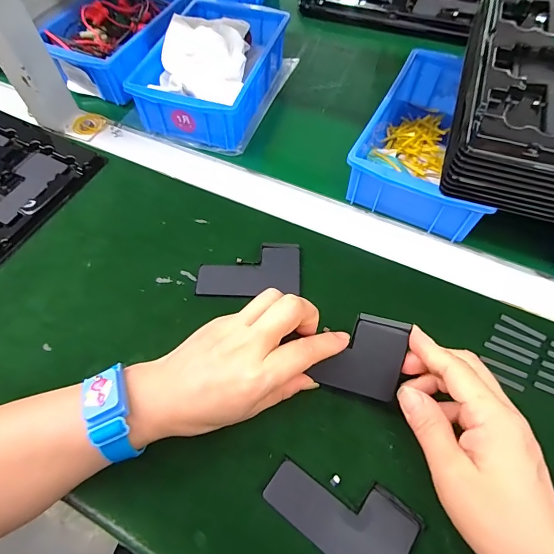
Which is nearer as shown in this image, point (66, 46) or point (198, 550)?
point (198, 550)

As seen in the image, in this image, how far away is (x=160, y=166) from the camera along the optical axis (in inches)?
16.88

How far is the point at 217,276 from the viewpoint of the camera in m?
0.356

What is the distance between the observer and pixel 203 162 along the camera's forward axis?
439mm

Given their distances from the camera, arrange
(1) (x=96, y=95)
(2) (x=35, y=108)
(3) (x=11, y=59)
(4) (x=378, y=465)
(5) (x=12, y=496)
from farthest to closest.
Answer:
1. (1) (x=96, y=95)
2. (2) (x=35, y=108)
3. (3) (x=11, y=59)
4. (4) (x=378, y=465)
5. (5) (x=12, y=496)

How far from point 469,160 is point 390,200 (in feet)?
0.276

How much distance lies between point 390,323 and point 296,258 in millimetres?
121

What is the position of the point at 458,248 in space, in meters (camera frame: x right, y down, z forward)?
(0.172, -0.028, 0.374)

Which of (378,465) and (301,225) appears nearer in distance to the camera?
(378,465)

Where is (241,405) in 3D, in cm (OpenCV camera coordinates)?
(-2.3, 8.1, 24.1)

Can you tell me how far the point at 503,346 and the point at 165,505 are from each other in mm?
292

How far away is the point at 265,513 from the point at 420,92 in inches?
18.21

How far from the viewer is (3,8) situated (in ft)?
1.116

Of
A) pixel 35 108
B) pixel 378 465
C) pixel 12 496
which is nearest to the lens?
pixel 12 496

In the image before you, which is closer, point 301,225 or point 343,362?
point 343,362

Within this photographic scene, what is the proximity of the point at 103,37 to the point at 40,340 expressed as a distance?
417 millimetres

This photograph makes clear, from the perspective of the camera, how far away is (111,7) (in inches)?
19.42

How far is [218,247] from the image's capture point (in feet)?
1.231

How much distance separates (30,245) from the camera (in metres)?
0.373

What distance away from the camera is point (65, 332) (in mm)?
330

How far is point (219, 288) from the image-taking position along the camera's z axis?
0.351 meters

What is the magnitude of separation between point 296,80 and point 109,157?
260mm

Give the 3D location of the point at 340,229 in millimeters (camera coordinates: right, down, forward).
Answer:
(65, -49, 394)
